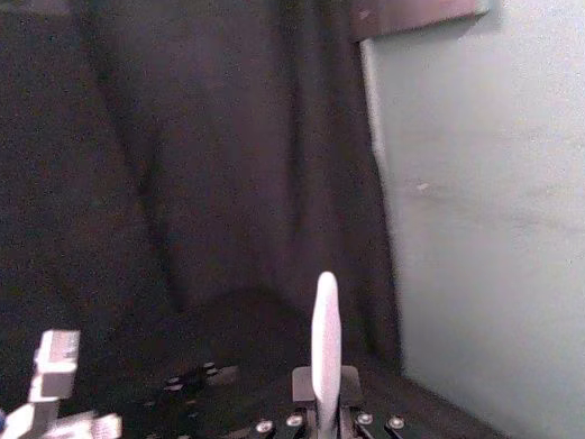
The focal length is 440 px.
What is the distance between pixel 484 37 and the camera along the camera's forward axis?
2.264ft

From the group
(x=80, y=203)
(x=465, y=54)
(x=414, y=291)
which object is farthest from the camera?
(x=414, y=291)

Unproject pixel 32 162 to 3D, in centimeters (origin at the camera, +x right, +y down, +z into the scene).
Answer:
(-43.6, -9.6, 73.5)

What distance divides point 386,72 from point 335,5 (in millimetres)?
162

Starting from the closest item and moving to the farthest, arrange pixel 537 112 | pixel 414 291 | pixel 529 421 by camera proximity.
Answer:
pixel 537 112, pixel 529 421, pixel 414 291

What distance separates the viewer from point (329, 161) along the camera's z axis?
93.2cm

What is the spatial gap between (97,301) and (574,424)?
35.30 inches

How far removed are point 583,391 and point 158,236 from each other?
81.1cm

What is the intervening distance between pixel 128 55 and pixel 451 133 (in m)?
0.587

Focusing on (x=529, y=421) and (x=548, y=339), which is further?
(x=529, y=421)

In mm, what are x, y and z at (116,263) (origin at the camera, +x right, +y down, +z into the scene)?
(-337, 84, 844)

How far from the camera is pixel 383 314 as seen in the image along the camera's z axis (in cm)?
102.2

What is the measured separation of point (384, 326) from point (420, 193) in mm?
336

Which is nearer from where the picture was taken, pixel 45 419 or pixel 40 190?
pixel 45 419

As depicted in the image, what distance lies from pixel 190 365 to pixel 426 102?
631 millimetres

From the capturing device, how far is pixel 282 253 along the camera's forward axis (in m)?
0.994

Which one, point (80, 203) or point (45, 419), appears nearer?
point (45, 419)

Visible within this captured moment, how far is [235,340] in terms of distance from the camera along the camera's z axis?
79.7cm

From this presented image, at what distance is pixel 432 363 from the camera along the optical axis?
3.351ft

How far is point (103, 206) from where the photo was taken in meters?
0.807

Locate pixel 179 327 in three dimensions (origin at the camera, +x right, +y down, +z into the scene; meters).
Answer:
(-0.223, 0.212, 0.871)

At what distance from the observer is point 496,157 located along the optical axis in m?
0.737

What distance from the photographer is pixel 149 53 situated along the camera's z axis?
775mm
